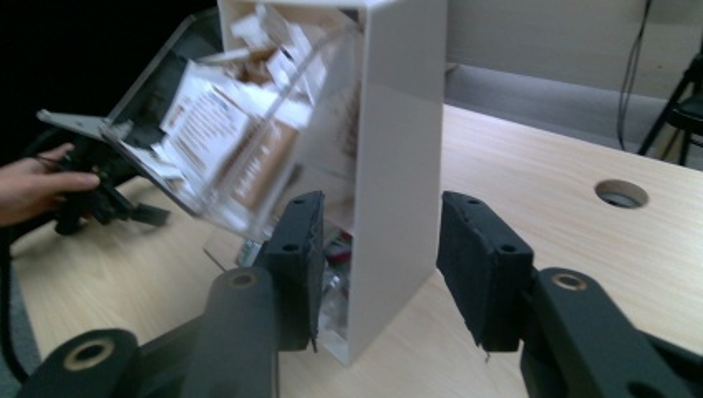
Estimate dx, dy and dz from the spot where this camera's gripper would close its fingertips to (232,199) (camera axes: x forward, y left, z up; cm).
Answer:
(5.9, 6.5, 0.6)

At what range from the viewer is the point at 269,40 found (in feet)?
0.772

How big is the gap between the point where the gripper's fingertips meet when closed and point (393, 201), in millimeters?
130

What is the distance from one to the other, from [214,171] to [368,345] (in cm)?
20.3

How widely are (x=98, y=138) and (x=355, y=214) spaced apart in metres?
0.344

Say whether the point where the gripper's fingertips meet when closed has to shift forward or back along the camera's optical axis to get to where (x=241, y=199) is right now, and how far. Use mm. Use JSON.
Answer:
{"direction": "forward", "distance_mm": 59}

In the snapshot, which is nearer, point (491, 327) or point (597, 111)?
point (491, 327)

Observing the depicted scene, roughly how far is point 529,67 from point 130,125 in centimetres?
169.2

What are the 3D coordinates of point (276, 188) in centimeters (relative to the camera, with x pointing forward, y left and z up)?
(17.4, 3.6, 0.5)

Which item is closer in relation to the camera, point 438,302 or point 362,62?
point 362,62

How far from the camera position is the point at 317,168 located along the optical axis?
18.7 cm

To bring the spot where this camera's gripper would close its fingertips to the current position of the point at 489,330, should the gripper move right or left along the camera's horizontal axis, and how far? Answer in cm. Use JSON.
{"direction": "right", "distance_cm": 2.0}

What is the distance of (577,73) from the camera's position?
1454 mm

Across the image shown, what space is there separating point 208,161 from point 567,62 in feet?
5.480

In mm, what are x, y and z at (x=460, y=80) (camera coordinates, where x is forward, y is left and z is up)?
(2125, -645, 698)

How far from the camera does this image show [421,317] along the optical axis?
0.316 meters

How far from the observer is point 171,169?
197 mm

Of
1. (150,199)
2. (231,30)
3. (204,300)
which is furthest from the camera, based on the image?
(150,199)

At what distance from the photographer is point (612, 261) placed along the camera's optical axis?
332 mm

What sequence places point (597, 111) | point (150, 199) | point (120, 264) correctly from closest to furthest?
point (120, 264), point (150, 199), point (597, 111)

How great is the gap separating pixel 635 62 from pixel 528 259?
5.512 ft

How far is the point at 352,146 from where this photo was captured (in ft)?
0.654

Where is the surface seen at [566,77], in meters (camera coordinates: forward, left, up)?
(1.492, -0.898, 0.506)

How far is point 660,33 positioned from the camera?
3.999 feet

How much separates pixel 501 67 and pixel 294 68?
5.526ft

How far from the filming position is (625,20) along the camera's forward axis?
1.248 meters

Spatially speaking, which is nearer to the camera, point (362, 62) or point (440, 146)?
point (362, 62)
